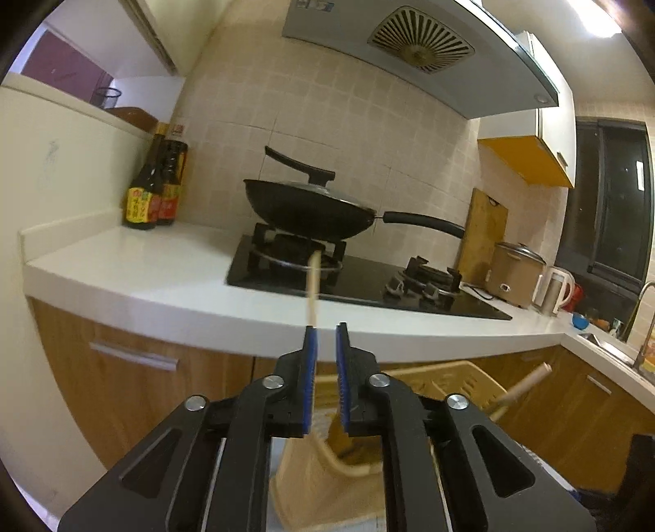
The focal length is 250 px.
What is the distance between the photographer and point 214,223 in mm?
779

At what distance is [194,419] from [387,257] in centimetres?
98.3

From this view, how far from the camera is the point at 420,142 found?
2.911 feet

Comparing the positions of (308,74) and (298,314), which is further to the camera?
(308,74)

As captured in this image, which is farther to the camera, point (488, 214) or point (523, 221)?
point (523, 221)

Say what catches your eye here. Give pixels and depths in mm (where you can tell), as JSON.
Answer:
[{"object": "beige slotted utensil basket", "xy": [449, 378], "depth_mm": 209}, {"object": "wooden chopstick", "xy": [312, 285]}]

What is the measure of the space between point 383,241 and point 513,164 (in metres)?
0.92

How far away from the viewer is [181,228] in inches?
24.55

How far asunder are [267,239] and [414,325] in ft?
1.27

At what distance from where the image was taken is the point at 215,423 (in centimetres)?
6.2

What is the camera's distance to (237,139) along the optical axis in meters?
0.72

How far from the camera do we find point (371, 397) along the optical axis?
0.07 metres

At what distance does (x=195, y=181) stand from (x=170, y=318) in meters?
0.65

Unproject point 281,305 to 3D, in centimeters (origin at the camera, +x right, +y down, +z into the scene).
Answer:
(-6.1, 4.6, 33.3)

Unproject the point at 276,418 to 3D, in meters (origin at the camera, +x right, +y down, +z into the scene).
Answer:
(-0.016, 0.045, 0.067)

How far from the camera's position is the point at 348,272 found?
1.971ft

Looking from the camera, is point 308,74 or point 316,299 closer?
point 316,299

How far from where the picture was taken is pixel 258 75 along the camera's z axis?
657mm
